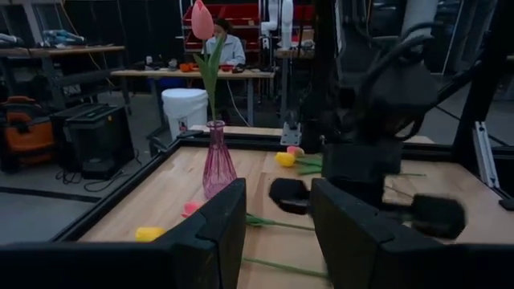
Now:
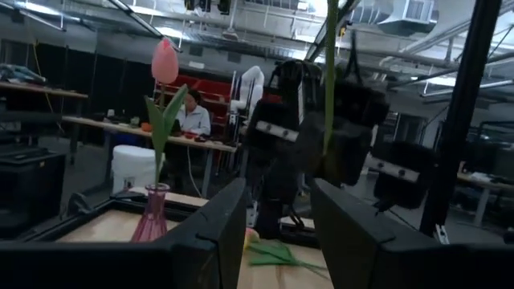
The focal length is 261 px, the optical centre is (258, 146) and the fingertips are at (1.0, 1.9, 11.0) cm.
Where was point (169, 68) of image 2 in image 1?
[207, 28]
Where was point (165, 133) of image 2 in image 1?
[213, 79]
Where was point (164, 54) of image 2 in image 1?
[201, 15]
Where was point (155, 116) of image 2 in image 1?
[202, 67]
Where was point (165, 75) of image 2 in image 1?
[205, 34]
